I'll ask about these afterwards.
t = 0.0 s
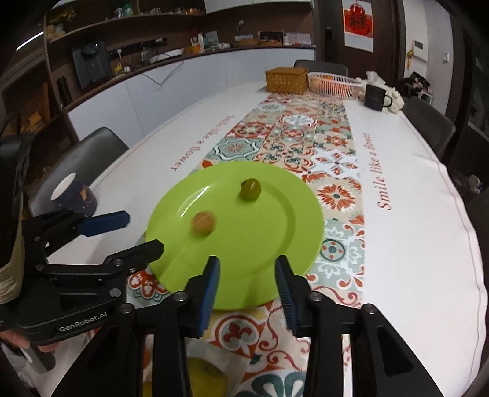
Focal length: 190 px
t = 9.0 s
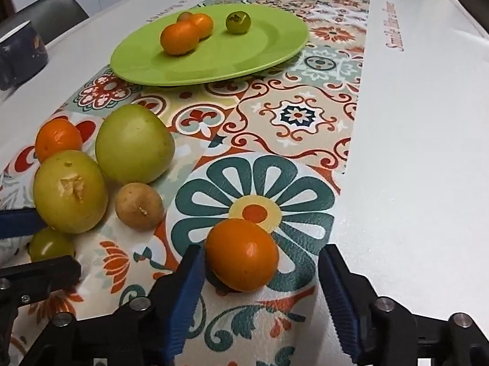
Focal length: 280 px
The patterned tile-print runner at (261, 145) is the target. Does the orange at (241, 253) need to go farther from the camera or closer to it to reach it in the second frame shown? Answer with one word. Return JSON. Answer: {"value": "farther"}
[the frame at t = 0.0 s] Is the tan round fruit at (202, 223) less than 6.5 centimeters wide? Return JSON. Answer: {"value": true}
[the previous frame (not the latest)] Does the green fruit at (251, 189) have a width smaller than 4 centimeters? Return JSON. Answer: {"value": true}
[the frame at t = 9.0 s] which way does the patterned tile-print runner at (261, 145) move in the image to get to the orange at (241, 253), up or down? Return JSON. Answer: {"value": "down"}
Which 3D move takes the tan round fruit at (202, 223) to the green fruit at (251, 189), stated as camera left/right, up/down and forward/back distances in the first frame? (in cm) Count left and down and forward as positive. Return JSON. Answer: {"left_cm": -5.6, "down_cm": -4.1, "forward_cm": 2.7}
